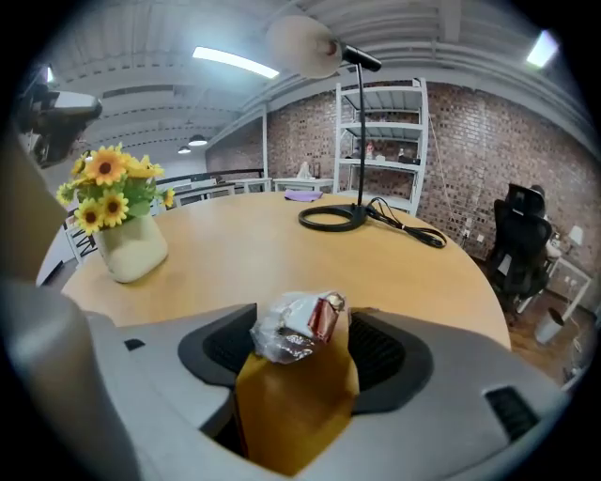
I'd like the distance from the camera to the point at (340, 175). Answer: About 2.23 m
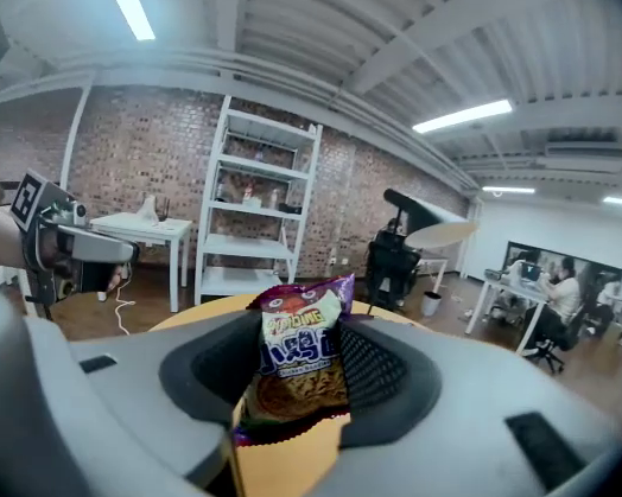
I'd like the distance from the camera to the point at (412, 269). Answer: About 1.64 m
